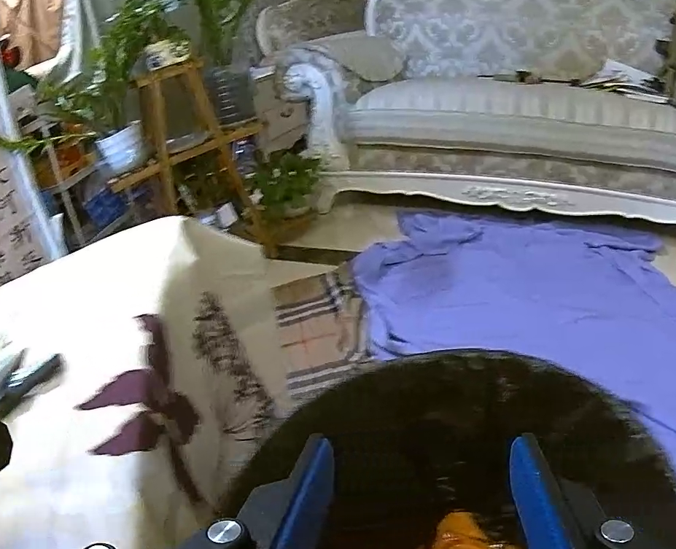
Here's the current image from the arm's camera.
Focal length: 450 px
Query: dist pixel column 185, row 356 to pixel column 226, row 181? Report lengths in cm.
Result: 133.9 cm.
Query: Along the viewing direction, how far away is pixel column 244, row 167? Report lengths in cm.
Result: 159.1 cm.
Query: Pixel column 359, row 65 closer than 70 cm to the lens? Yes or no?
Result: No.
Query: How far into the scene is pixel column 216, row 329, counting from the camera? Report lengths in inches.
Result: 14.9 in.
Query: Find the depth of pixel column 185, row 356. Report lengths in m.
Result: 0.307 m.
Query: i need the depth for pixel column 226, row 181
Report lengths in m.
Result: 1.555 m.
